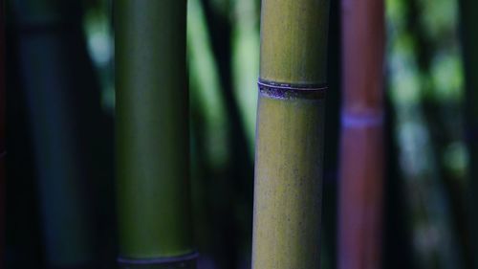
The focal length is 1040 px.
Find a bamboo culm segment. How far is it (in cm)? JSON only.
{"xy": [289, 183], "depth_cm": 78.7}
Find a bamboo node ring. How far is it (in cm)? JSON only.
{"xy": [292, 90], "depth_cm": 77.4}
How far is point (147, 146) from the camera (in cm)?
90.0
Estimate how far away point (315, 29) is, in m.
0.77
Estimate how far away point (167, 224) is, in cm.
91.6
